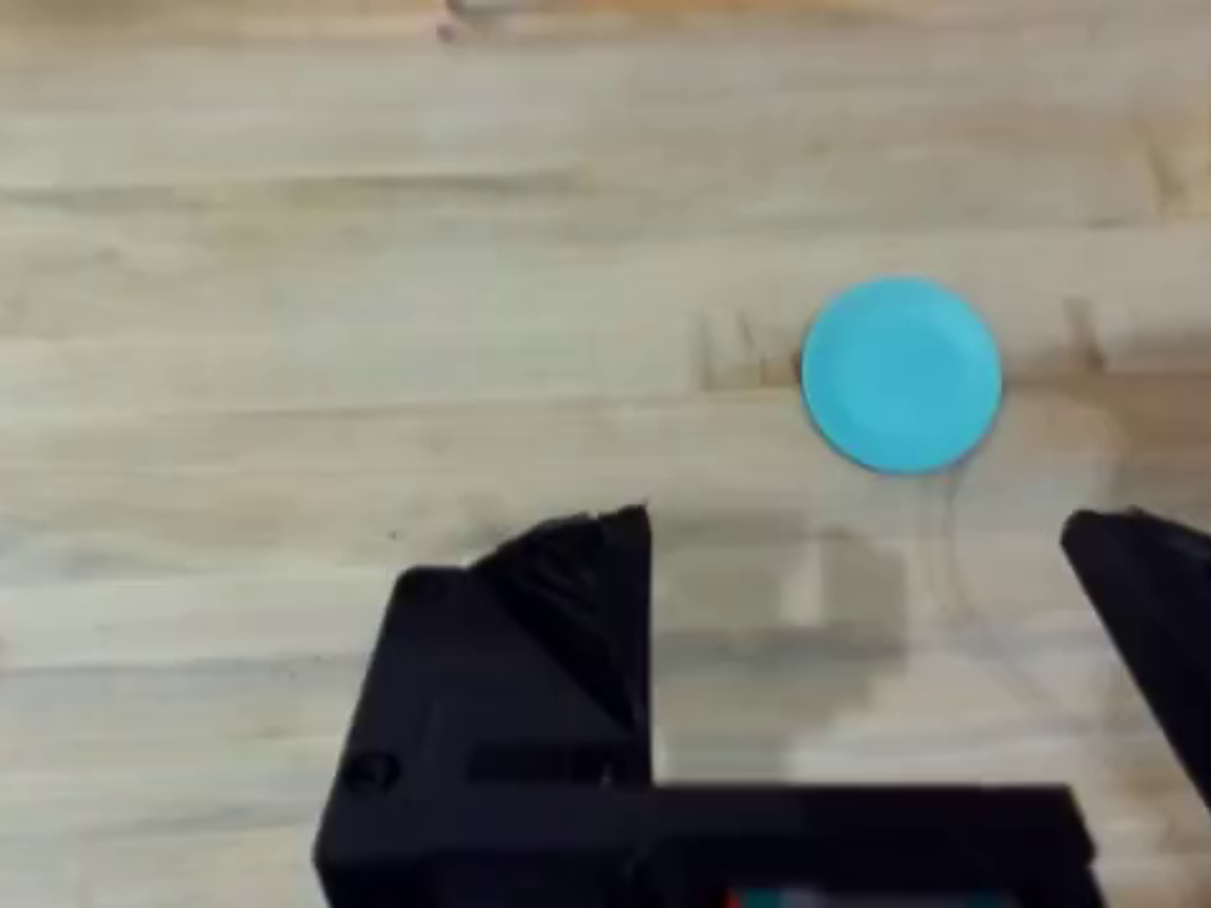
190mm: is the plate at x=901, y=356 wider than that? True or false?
False
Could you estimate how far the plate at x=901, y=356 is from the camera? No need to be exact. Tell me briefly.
Estimated at 534mm.
